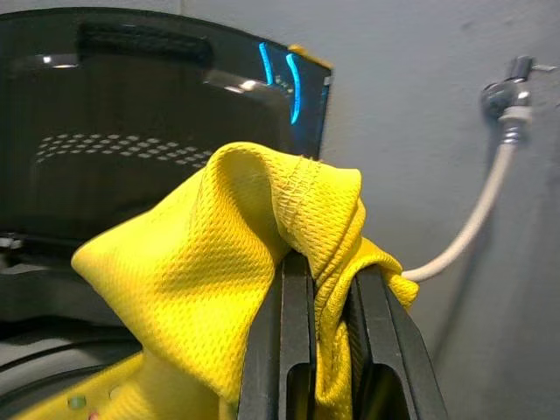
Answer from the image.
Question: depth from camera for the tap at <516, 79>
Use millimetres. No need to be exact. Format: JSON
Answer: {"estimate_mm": 446}

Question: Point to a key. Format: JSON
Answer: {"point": null}

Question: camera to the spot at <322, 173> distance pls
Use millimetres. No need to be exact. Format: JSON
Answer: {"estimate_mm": 90}

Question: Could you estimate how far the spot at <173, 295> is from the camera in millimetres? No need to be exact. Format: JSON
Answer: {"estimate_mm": 88}

